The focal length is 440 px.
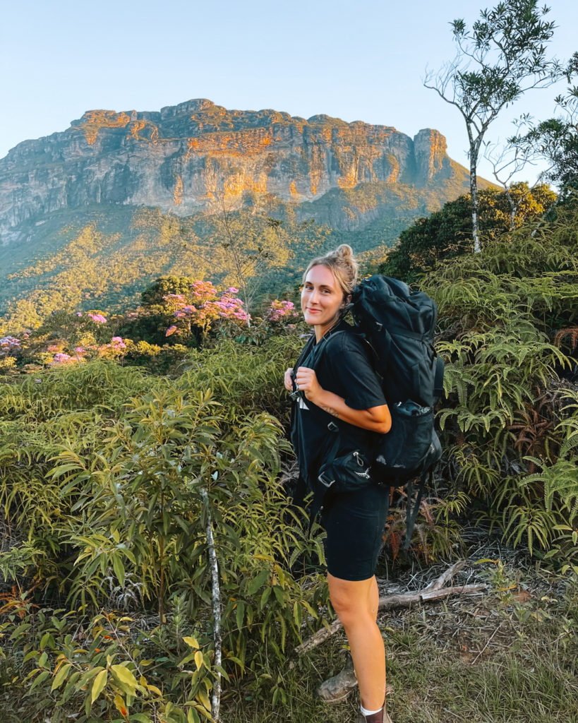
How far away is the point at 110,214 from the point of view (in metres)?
73.2

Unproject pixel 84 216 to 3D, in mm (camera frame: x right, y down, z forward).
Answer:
(-35363, -25059, 75562)

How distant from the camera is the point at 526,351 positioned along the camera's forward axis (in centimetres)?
266

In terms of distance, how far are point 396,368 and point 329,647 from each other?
4.78ft

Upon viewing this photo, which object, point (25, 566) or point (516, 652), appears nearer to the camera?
point (516, 652)

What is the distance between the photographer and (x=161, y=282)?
18203 mm

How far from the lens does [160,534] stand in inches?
64.1

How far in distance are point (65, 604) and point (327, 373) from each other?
2.16 m

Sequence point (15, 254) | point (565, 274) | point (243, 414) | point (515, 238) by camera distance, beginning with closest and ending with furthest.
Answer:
1. point (243, 414)
2. point (565, 274)
3. point (515, 238)
4. point (15, 254)

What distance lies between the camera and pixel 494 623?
2.13 metres

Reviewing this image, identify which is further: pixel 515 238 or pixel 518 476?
pixel 515 238

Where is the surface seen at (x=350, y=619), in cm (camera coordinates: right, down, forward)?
(23, 95, 162)

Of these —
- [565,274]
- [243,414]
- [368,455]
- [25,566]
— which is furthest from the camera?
[565,274]

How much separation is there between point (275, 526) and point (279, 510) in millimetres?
446

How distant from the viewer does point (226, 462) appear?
1609mm

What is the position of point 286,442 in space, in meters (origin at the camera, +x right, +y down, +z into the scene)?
(-0.01, 0.41, 2.21)

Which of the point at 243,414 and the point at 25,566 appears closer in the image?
the point at 25,566

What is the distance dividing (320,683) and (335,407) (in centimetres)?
130

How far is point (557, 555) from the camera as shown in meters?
2.39

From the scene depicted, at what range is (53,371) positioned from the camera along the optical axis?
4535 millimetres

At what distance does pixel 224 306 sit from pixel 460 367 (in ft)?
25.7

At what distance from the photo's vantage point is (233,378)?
10.7 feet

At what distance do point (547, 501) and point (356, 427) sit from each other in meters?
1.31
